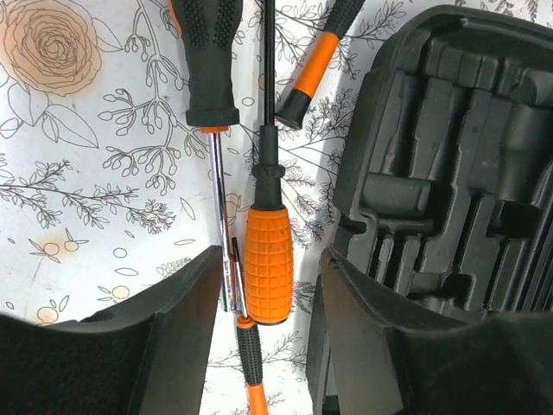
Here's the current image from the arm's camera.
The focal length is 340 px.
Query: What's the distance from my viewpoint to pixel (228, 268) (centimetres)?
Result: 18.4 cm
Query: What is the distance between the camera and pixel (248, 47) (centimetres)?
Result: 16.4 cm
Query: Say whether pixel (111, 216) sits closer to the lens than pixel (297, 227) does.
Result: yes
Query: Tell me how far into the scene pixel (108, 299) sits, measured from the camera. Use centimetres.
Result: 17.7 cm
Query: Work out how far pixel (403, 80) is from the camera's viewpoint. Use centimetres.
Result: 16.6 cm
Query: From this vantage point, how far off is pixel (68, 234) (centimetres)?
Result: 16.4 cm
